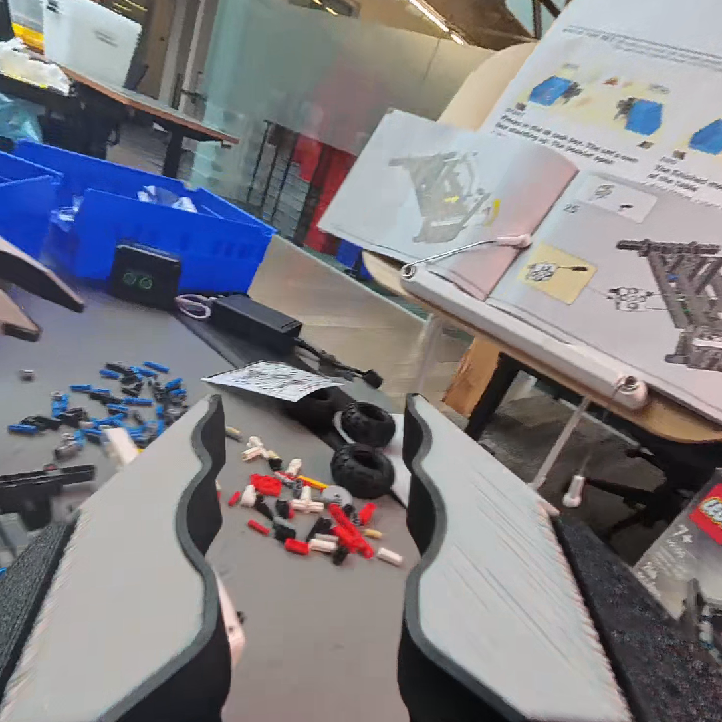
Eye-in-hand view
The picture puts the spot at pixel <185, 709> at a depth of 6.2 cm.
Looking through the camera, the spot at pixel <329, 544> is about 34.7 cm away.
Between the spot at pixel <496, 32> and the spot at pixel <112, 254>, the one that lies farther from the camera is the spot at pixel <496, 32>.
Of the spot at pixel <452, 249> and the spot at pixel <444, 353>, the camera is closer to the spot at pixel <452, 249>.
